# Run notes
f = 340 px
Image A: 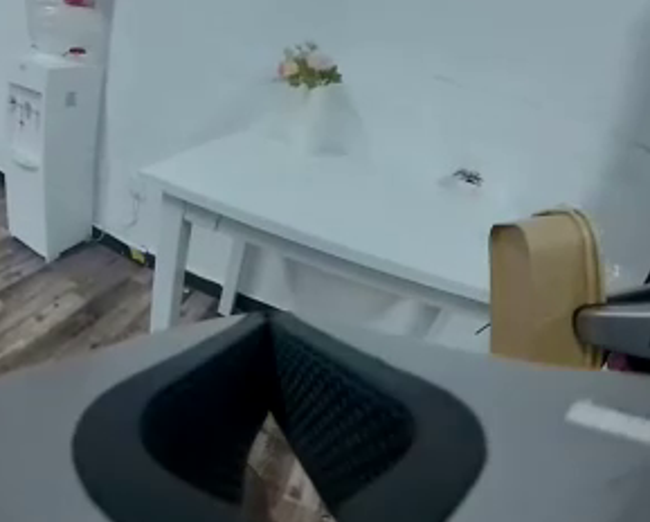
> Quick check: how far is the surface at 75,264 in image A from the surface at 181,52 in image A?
102.1 centimetres
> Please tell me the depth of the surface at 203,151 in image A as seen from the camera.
71.8 centimetres
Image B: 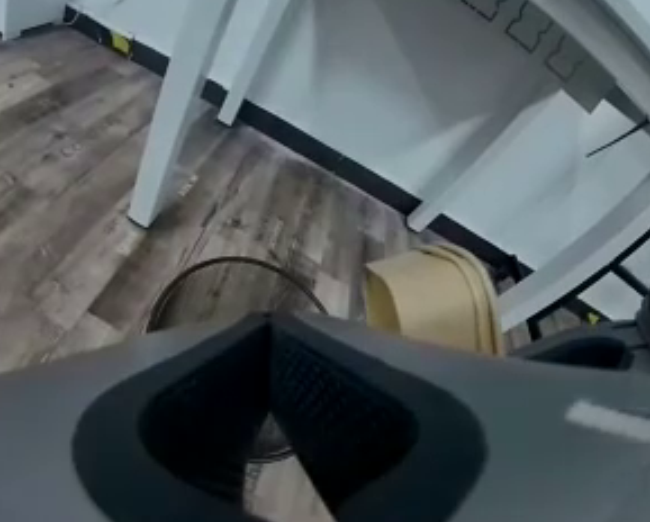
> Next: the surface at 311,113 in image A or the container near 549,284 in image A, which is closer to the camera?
the container near 549,284 in image A
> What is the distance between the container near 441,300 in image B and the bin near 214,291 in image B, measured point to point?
56.7 centimetres
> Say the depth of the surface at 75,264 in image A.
126.8 centimetres
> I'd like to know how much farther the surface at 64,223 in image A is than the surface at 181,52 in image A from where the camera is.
24.8 centimetres
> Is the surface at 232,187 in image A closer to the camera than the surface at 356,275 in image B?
yes
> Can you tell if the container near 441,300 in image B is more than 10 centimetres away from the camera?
yes
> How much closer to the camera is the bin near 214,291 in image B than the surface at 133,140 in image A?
47.3 centimetres
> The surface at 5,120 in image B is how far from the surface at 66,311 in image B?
51.8 centimetres
